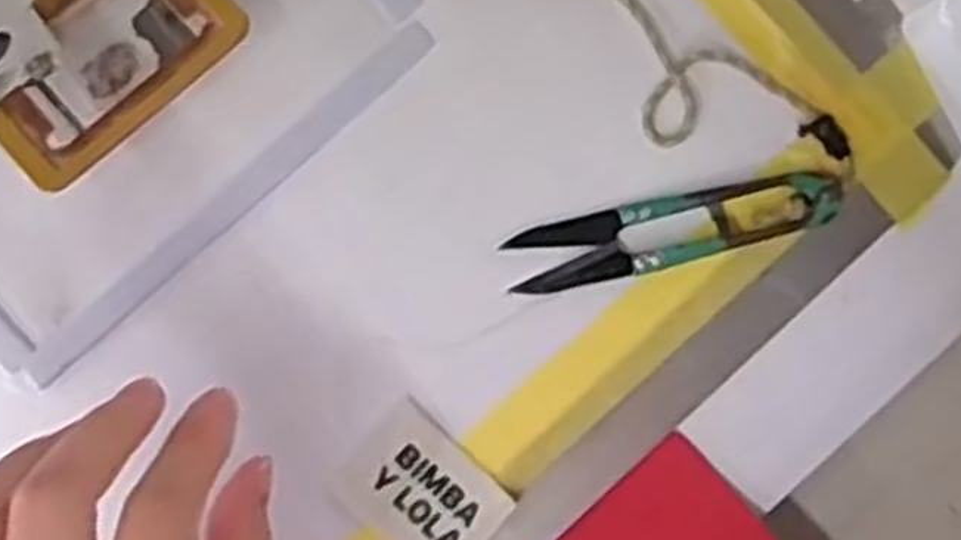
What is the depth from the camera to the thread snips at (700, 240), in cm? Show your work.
Edge pixels: (514, 285), (841, 206)
True span across the view ≈ 10.7 cm
Span in pixels = √((841 - 514)² + (285 - 206)²) = 336 px
Focal length ≈ 1170 px
Distance = focal length × true span / span in pixels = 1170 × 10.7 / 336 = 37.3 cm
